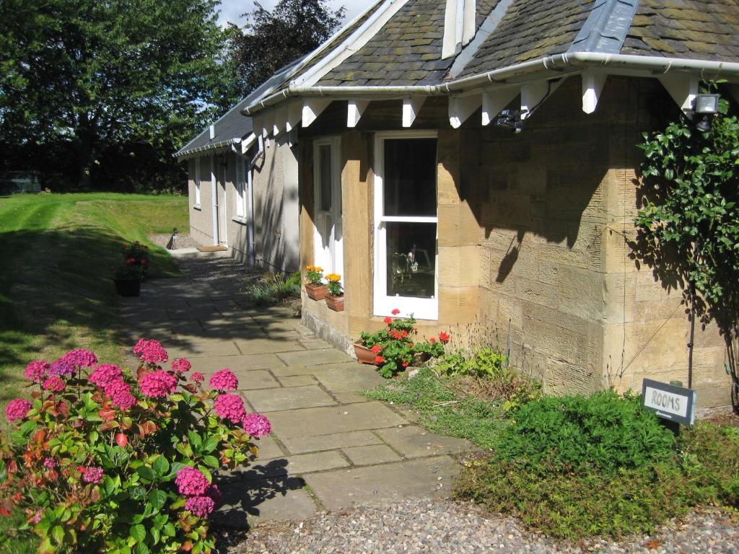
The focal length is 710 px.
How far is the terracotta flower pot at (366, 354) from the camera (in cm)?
785.2
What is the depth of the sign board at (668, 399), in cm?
435.5
